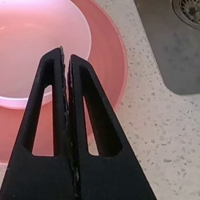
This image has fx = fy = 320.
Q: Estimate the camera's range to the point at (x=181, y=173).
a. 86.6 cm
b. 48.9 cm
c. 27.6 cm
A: c
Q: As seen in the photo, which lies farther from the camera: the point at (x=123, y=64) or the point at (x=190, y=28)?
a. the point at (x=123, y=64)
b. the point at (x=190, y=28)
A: b
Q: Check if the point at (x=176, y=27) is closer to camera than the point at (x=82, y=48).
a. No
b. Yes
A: a
